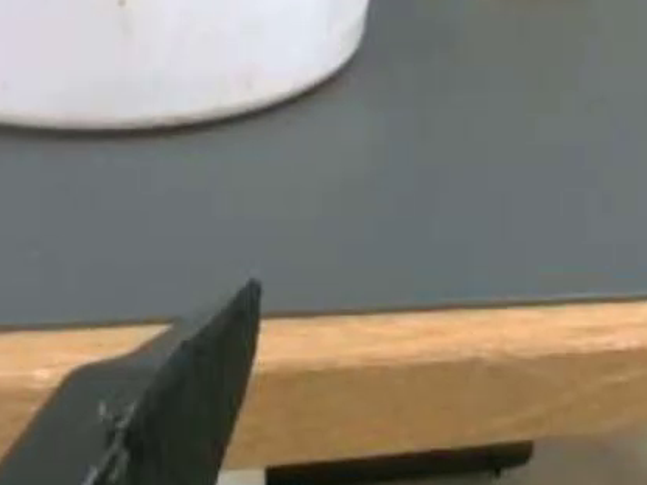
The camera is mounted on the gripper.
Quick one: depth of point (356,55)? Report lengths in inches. 13.1 in
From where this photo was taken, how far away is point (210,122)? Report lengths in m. 0.281 m
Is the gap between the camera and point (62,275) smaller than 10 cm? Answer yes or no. no
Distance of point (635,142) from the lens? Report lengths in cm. 29.4 cm
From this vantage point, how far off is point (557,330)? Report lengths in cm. 21.5 cm
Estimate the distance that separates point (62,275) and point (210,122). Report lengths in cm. 8.0 cm
